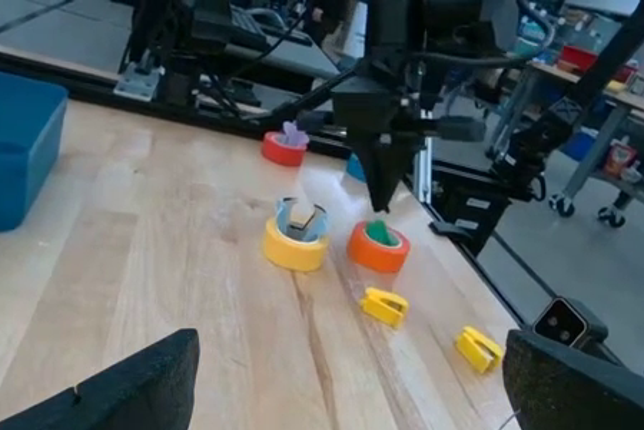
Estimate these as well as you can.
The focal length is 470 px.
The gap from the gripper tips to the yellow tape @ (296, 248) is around 31 cm.
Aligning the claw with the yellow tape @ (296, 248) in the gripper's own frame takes 2 cm left and 7 cm down.
